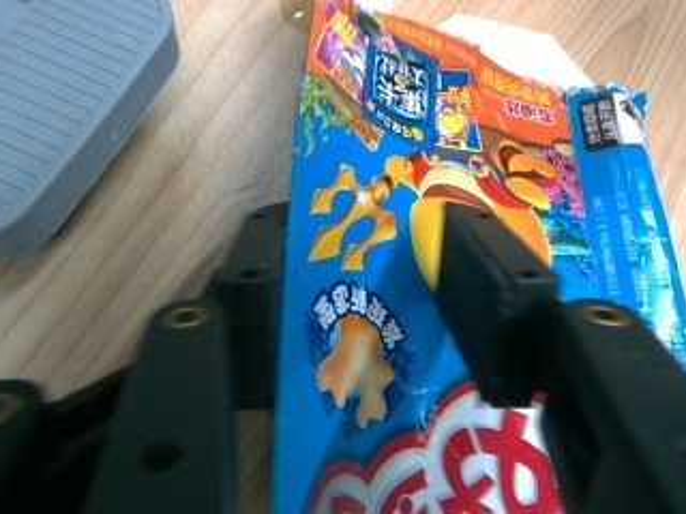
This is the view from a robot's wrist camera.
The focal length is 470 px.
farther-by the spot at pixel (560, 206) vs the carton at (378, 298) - 30mm
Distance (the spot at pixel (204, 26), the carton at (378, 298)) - 103mm
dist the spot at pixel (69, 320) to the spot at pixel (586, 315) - 102mm
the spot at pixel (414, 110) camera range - 118mm
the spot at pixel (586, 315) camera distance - 71mm
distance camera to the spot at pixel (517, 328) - 75mm
